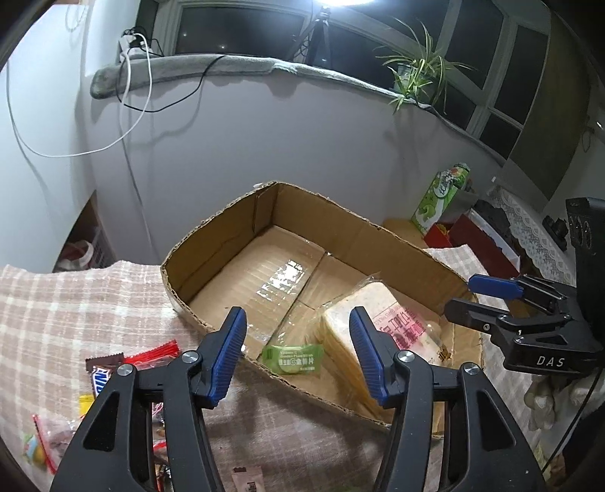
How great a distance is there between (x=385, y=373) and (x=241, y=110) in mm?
545

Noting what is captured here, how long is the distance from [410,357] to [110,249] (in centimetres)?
85.0

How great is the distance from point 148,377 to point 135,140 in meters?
0.570

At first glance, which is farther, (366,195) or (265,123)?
(366,195)

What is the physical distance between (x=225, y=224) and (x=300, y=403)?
16.5 centimetres

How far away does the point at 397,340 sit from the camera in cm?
16.4

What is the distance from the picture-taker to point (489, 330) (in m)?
0.107

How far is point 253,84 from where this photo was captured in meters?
0.407

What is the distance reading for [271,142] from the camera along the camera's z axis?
0.524 metres

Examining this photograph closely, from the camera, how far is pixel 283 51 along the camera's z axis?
17.19 inches

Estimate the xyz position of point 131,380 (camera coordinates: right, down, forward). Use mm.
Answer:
(-57, 44, 55)

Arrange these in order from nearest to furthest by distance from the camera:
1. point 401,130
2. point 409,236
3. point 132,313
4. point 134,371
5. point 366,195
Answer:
1. point 134,371
2. point 132,313
3. point 401,130
4. point 366,195
5. point 409,236

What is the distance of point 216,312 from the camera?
0.187 m

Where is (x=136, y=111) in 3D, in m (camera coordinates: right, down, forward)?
(-0.364, -0.316, 0.357)

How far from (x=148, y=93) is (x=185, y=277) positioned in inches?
18.06

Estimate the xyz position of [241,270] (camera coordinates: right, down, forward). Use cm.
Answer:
(-5.6, 1.8, 22.6)

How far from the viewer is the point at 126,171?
0.452m

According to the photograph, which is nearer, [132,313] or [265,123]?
[132,313]

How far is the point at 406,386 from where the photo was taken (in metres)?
0.061

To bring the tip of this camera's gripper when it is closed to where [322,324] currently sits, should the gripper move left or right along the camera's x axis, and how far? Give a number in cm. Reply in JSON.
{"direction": "right", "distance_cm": 2.0}

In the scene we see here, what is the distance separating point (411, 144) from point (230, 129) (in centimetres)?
53.7

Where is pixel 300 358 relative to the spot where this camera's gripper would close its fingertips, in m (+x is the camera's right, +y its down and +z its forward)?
(0.002, 0.050, 0.039)

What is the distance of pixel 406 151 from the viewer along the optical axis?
2.073 ft

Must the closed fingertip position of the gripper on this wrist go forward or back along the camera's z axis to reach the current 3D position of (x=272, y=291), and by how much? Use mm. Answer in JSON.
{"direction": "forward", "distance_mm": 85}

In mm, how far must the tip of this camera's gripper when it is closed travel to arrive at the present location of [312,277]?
111

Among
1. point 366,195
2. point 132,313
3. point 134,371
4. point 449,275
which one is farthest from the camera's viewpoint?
point 366,195
